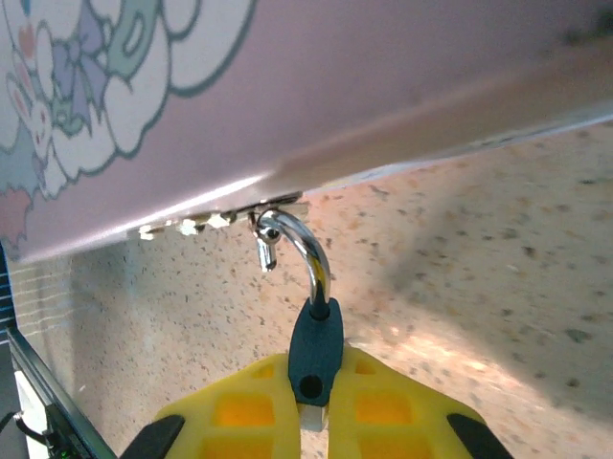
Input: Please tell me the depth of the padlock at (316, 345) as seen from the camera. Roughly is fine.
Output: ~8cm
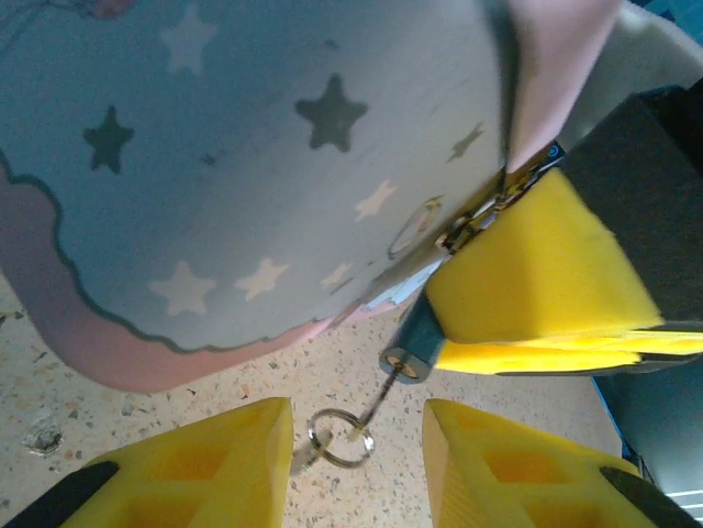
Input: Please tell me the depth of the pale tin at (241, 165) as seen from the camera. Roughly is fine.
Output: ~4cm
